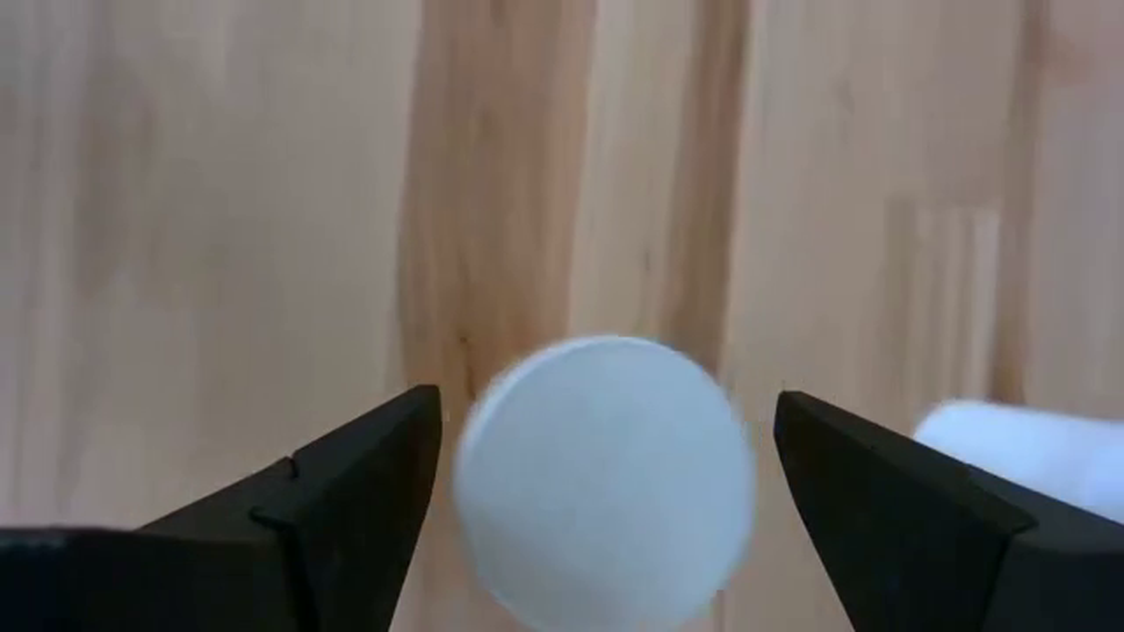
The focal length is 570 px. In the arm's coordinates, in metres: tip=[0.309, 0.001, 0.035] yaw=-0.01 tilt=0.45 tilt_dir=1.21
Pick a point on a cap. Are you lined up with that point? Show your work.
Cap: at (605, 474)
Where the gripper would land: (618, 420)
Error right in the picture: about -0.009 m
Error up in the picture: about -0.005 m
Picture right, in the arm's axes = (cos(yaw), sin(yaw)) = (cos(-0.01), sin(-0.01)) = (1.000, -0.010)
Picture up, in the arm's axes = (-sin(yaw), cos(yaw)) = (0.010, 1.000)
Move = error right * picture right + error up * picture up = -0.009 * (1.000, -0.010) + (-0.005) * (0.010, 1.000) = (-0.009, -0.005) m
Goal = tip + move = (0.309, 0.001) + (-0.009, -0.005) = (0.300, -0.004) m
Distance to move = sqrt((-0.009)^2 + (-0.005)^2) = 0.010 m
Lined up (within 0.02 m)? 0.010 < 0.02, so yes
